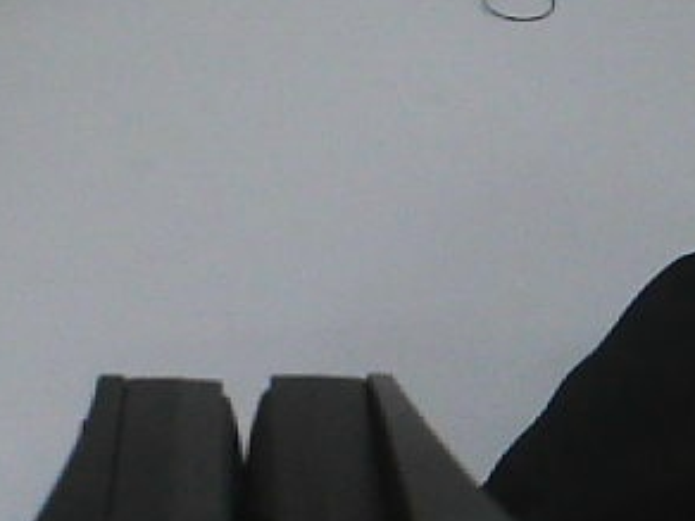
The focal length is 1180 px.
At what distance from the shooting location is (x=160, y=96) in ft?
6.024

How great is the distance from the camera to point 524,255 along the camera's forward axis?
159.5cm

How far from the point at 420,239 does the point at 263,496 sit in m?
1.502

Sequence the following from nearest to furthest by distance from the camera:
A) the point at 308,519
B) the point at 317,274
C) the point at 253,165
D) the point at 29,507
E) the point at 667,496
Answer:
1. the point at 308,519
2. the point at 667,496
3. the point at 29,507
4. the point at 317,274
5. the point at 253,165

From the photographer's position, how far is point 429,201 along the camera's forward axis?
1672 millimetres

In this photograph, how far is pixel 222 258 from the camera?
1.543 metres

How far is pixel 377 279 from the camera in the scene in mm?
1534

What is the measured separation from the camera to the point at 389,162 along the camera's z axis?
5.698ft

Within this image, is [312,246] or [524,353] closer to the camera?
[524,353]

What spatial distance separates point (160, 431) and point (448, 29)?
6.572ft

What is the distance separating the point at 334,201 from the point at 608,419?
757mm

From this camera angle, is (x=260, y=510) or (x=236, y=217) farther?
(x=236, y=217)

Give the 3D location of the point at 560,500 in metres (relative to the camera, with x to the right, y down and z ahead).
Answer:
(0.162, 0.184, 0.958)

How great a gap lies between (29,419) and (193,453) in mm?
1254

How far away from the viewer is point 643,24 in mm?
2118

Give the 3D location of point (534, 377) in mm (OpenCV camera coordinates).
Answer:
(214, 134, 1421)

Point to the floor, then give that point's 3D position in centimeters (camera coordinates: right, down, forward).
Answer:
(82, 139), at (-39.5, -18.0, 173.0)

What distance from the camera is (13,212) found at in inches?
62.19
